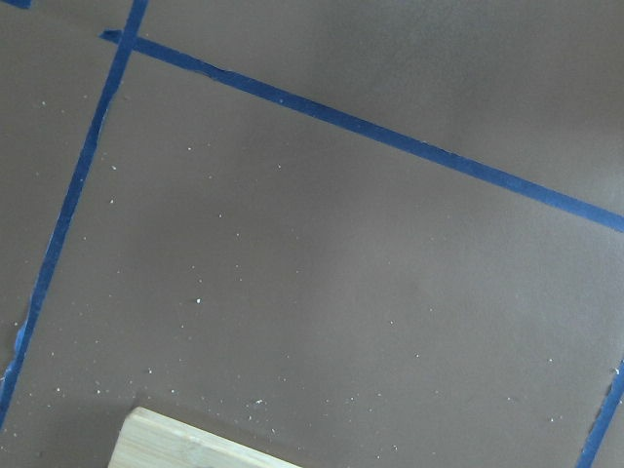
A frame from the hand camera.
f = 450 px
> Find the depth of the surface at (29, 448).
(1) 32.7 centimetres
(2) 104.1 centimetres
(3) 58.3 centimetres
(1) 32.7 centimetres
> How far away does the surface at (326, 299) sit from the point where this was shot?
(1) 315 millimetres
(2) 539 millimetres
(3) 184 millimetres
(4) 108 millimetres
(1) 315 millimetres
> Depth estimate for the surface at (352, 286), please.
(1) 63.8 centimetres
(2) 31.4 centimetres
(2) 31.4 centimetres
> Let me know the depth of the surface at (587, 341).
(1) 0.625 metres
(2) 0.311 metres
(2) 0.311 metres
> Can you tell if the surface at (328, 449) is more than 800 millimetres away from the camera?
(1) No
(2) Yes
(1) No
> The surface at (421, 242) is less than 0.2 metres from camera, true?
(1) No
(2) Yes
(1) No
